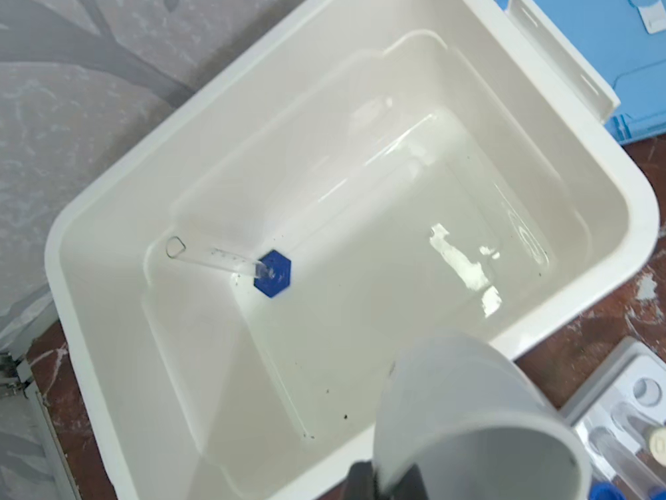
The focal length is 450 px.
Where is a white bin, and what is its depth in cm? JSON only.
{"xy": [645, 203], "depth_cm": 21.2}
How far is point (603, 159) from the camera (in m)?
0.22
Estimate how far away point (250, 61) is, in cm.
29.0
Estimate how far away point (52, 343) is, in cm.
51.0
